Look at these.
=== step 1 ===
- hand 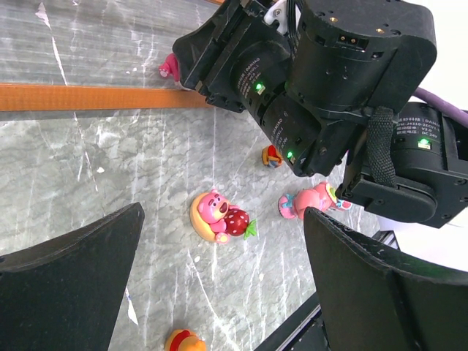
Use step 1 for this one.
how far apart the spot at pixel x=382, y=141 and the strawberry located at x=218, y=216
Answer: 0.192 metres
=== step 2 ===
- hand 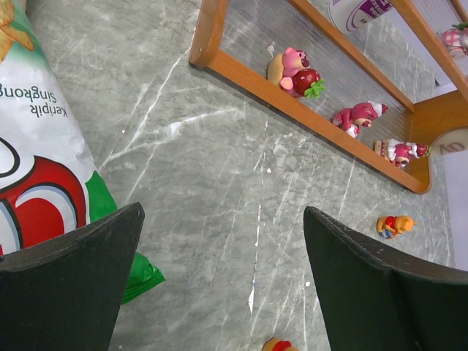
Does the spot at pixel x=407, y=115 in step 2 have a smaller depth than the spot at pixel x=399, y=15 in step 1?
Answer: No
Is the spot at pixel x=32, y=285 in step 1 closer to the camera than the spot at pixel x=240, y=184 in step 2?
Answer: Yes
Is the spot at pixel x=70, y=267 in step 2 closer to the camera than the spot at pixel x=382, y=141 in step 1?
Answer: Yes
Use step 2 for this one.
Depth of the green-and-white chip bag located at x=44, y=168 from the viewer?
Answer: 0.135 metres
